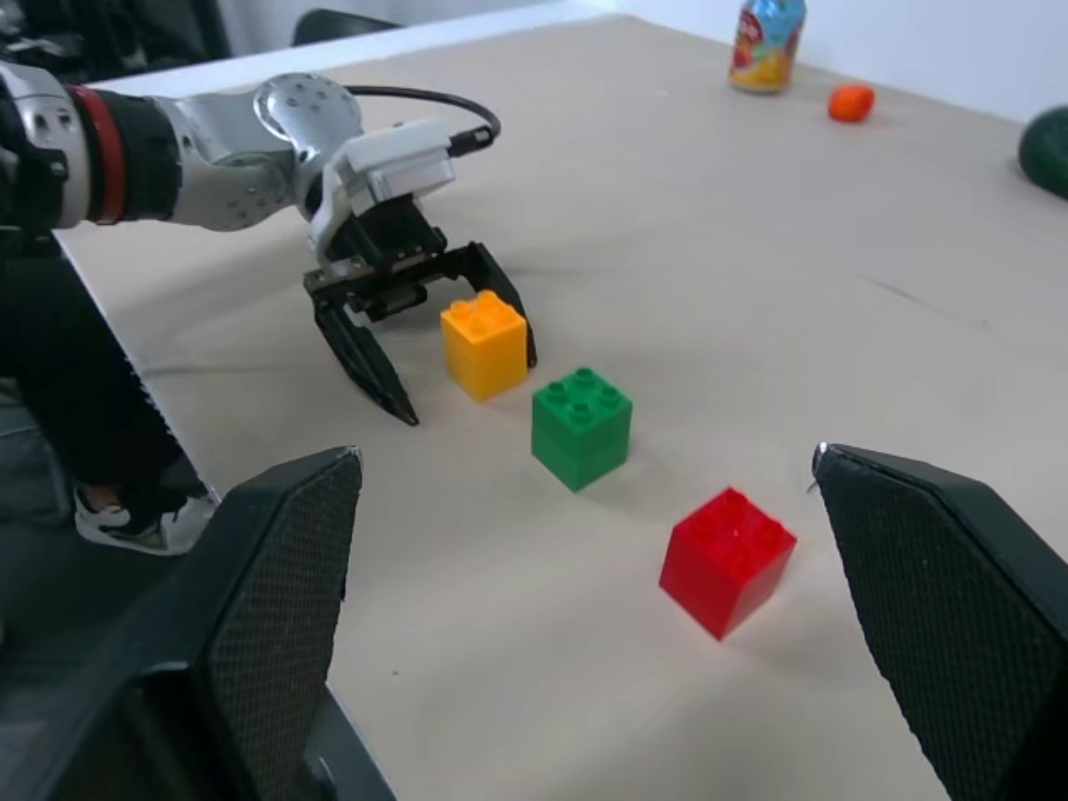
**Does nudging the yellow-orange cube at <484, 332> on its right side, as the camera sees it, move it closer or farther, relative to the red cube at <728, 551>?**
farther

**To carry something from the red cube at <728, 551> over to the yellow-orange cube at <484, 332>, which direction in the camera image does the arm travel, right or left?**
left

